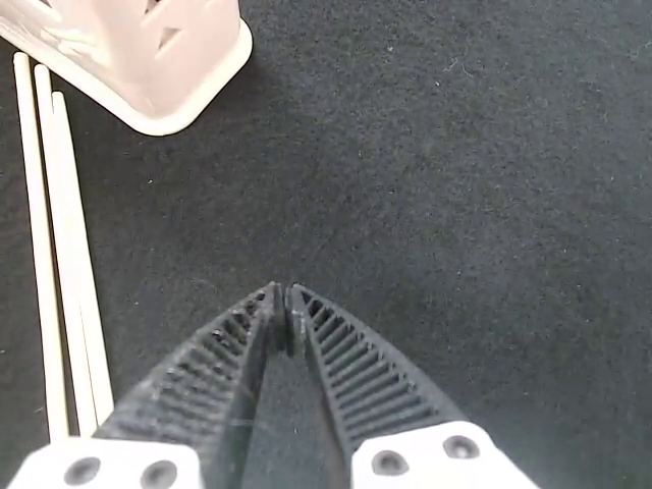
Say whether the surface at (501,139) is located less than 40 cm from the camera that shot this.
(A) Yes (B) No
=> (A)
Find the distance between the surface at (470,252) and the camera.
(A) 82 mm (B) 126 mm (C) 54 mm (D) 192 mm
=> (D)
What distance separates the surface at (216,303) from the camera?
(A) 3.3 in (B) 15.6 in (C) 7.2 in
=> (C)
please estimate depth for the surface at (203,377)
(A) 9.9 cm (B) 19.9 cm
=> (A)
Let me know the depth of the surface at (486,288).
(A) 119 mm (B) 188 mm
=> (B)
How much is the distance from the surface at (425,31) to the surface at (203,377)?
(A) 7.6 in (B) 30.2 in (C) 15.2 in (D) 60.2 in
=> (A)
